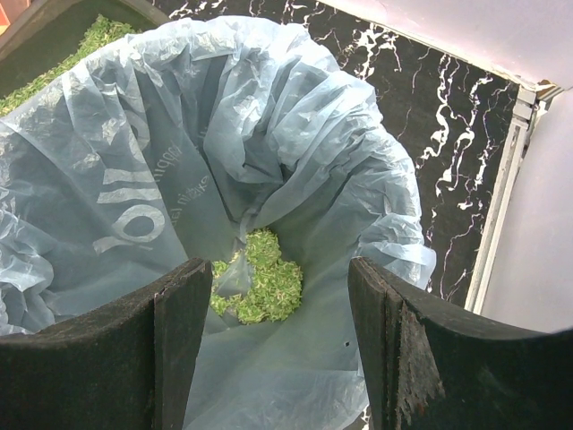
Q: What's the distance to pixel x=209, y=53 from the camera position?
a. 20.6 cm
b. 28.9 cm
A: a.
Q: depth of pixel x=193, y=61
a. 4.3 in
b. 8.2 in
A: b.
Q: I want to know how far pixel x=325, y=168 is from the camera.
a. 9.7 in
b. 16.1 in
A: a.
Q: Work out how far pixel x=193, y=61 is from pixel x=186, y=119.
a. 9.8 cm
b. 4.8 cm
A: b.
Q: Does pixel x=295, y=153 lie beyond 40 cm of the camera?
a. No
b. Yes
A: a.
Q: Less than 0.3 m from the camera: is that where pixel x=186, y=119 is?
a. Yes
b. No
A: a.
